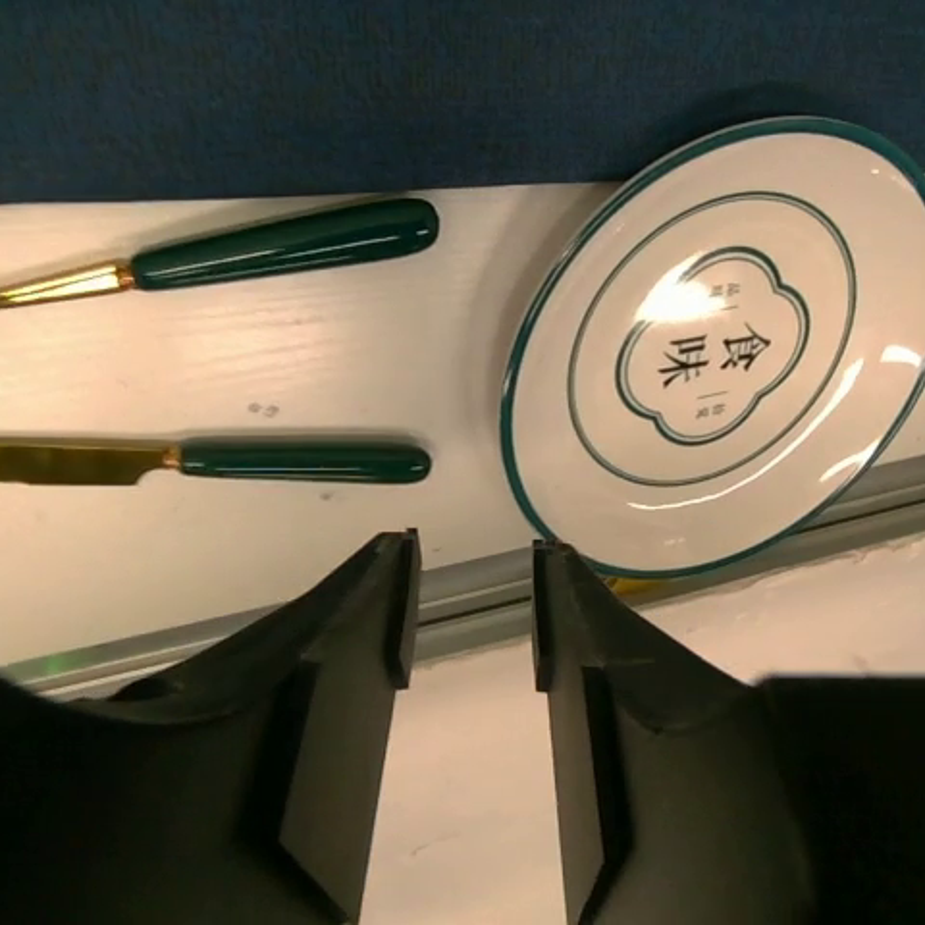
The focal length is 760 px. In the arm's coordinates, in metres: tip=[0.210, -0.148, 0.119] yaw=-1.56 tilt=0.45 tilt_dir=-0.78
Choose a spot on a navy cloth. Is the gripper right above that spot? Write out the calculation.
Navy cloth: pixel (14, 97)
Where the gripper would land: (369, 341)
Error right in the picture ≈ -0.077 m
Error up in the picture ≈ 0.073 m
Picture right, in the arm's axes = (cos(yaw), sin(yaw)) = (cos(-1.56), sin(-1.56)) = (0.011, -1.000)
Picture up, in the arm's axes = (-sin(yaw), cos(yaw)) = (1.000, 0.011)
Move = error right * picture right + error up * picture up = -0.077 * (0.011, -1.000) + 0.073 * (1.000, 0.011) = (0.072, 0.078) m
New position = tip + move = (0.210, -0.148) + (0.072, 0.078) = (0.282, -0.070) m
Length of the move = sqrt(0.072^2 + 0.078^2) = 0.106 m
Lined up (within 0.02 m)? 0.106 >= 0.02, so no
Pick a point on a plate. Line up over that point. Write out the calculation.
Plate: pixel (725, 347)
Where the gripper would land: (369, 341)
Error right in the picture ≈ 0.131 m
Error up in the picture ≈ -0.018 m
Picture right, in the arm's axes = (cos(yaw), sin(yaw)) = (cos(-1.56), sin(-1.56)) = (0.011, -1.000)
Picture up, in the arm's axes = (-sin(yaw), cos(yaw)) = (1.000, 0.011)
Move = error right * picture right + error up * picture up = 0.131 * (0.011, -1.000) + (-0.018) * (1.000, 0.011) = (-0.017, -0.131) m
New position = tip + move = (0.210, -0.148) + (-0.017, -0.131) = (0.193, -0.279) m
Length of the move = sqrt((-0.017)^2 + (-0.131)^2) = 0.132 m
Lined up to begin with (within 0.02 m)? 0.132 >= 0.02, so no
